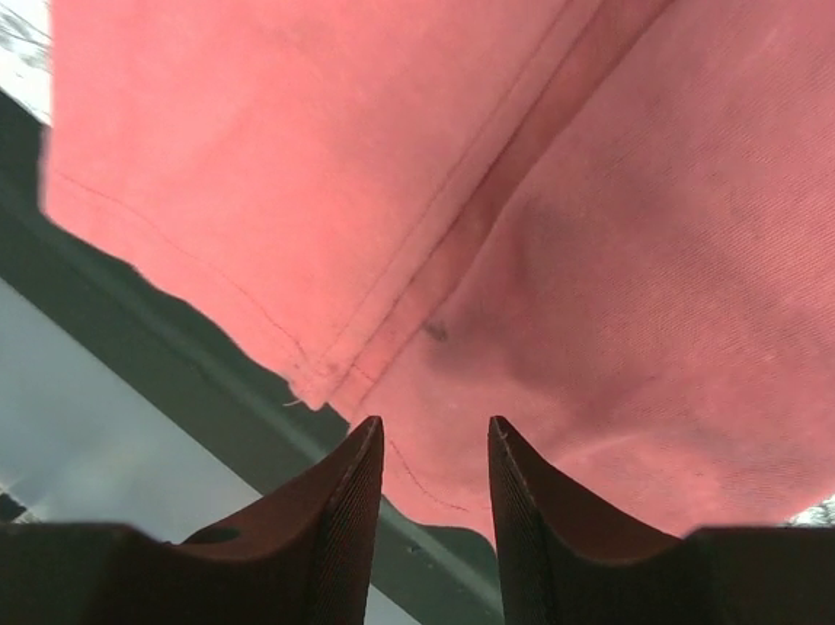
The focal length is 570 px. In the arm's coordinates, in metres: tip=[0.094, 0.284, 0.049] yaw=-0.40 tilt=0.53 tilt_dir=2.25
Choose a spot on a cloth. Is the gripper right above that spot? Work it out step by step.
Cloth: at (602, 224)
Where the gripper would land: (488, 357)
Gap right in the picture ≈ 0.027 m
Gap up in the picture ≈ 0.049 m
Picture right, in the arm's axes = (cos(yaw), sin(yaw)) = (cos(-0.40), sin(-0.40)) = (0.921, -0.389)
Picture up, in the arm's axes = (-sin(yaw), cos(yaw)) = (0.389, 0.921)
Move = gap right × picture right + gap up × picture up = 0.027 × (0.921, -0.389) + 0.049 × (0.389, 0.921) = (0.044, 0.035) m
Goal = tip + move = (0.094, 0.284) + (0.044, 0.035) = (0.138, 0.319) m
Length of the move = √(0.044² + 0.035²) = 0.056 m
Lined up (within 0.02 m)? 0.056 ≥ 0.02, so no
